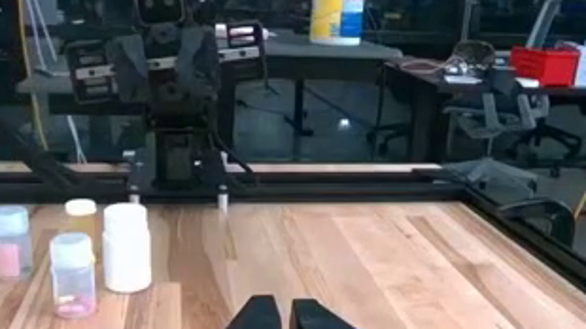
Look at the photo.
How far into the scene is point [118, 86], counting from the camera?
0.576 m
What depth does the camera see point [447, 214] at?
0.758 m
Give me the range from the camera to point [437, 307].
0.519 m
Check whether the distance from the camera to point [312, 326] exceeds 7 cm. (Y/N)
Y
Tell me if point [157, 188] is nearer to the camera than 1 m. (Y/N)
Y
